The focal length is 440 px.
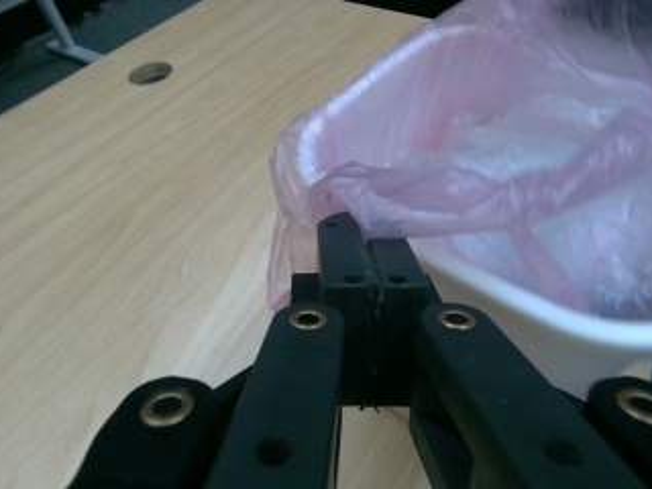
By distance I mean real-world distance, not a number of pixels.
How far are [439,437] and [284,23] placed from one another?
1.868 feet

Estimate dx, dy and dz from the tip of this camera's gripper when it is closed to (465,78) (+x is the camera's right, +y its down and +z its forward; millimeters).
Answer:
(53, -80, 80)

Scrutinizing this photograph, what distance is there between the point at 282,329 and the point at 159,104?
43.9cm

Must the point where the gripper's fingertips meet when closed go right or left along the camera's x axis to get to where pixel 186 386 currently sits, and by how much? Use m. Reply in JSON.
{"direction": "left", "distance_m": 0.028}

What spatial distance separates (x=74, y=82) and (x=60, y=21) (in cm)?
176.5

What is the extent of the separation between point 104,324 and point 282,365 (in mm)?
265

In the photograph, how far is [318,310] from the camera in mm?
78

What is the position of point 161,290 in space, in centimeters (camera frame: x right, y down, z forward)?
(-11.3, 3.2, 30.2)

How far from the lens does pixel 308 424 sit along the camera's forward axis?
0.176 feet

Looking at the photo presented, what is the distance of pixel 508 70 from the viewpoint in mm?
189

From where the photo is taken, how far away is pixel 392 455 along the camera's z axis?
0.747ft

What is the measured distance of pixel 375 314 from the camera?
8.5 centimetres

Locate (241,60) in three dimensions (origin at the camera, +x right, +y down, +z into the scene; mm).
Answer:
(-96, -208, 497)

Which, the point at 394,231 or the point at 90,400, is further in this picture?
the point at 90,400

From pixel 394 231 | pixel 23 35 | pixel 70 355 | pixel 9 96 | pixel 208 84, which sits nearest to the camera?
pixel 394 231

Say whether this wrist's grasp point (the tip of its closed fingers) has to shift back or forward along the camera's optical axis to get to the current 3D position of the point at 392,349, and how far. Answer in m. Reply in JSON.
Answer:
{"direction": "back", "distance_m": 0.027}

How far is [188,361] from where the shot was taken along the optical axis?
0.267 metres

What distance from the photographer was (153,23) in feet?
6.672

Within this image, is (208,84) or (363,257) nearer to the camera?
(363,257)

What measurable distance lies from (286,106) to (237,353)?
260 millimetres

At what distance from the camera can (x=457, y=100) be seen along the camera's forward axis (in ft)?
0.647

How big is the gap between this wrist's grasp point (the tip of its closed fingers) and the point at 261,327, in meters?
0.179

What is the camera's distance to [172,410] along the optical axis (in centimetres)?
6.2

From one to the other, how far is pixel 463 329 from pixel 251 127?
37.4cm

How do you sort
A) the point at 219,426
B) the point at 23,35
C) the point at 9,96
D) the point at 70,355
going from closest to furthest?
the point at 219,426 → the point at 70,355 → the point at 9,96 → the point at 23,35

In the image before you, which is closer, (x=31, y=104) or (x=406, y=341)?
(x=406, y=341)

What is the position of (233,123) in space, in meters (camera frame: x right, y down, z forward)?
(-0.089, -0.116, 0.421)
